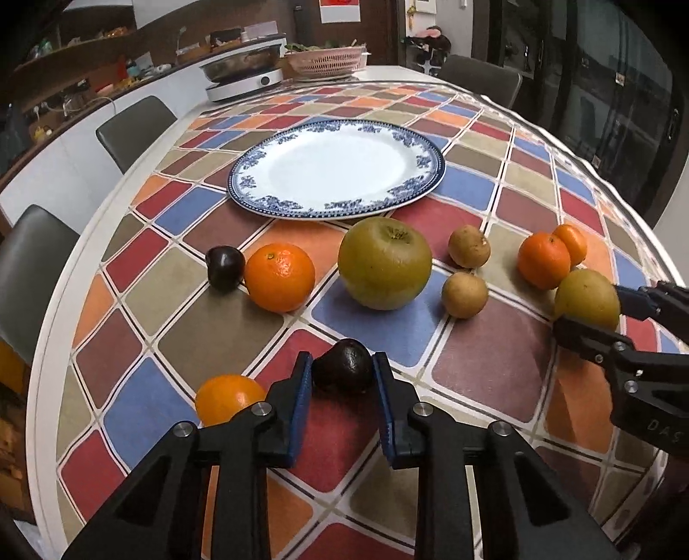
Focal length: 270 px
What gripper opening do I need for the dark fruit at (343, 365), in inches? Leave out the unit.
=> 1.0
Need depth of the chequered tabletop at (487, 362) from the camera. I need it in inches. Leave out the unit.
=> 4.9
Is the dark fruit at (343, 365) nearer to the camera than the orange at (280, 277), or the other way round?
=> dark fruit
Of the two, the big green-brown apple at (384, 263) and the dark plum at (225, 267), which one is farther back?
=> dark plum
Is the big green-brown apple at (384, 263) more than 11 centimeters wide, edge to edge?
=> No.
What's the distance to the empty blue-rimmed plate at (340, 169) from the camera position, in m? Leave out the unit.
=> 0.238
